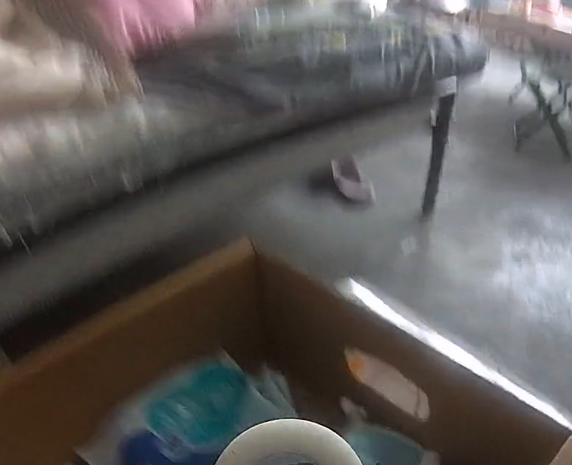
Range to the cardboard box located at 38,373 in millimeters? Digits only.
314

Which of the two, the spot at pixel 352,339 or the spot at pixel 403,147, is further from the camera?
spot at pixel 403,147

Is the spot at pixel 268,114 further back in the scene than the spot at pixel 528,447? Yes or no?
yes

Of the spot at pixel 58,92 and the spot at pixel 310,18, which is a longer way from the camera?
spot at pixel 310,18

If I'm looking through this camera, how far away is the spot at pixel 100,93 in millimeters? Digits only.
679

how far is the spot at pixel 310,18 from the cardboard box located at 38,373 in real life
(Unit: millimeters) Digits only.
807

